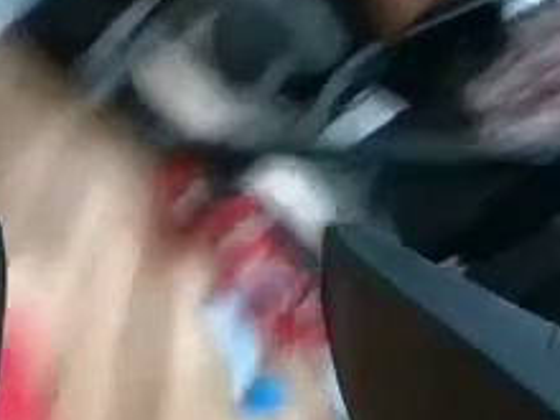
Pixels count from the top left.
the spot at [154, 385] depth (inches) ... 21
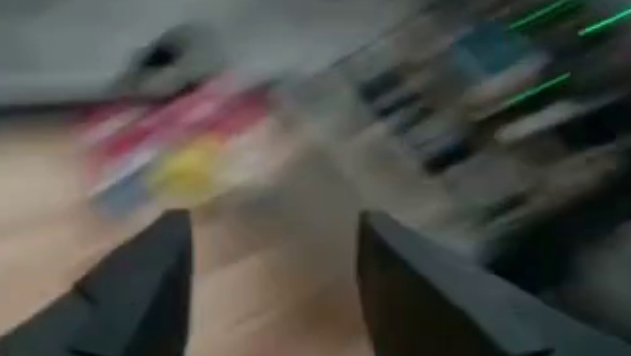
the spot at [465, 320] depth (inches) ... 3
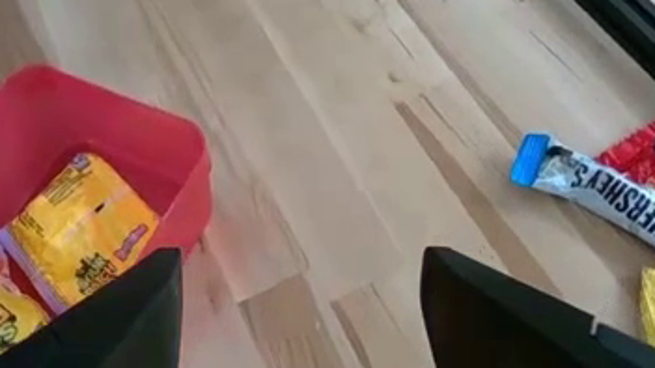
the spot at [247, 359] depth (inches) ... 12
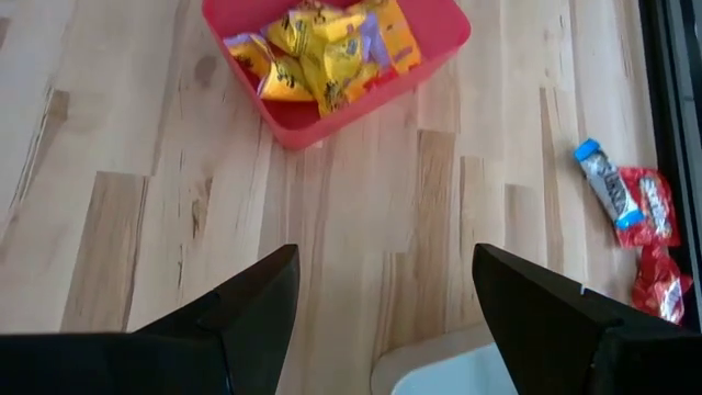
the spot at [302, 306] depth (inches) ... 11
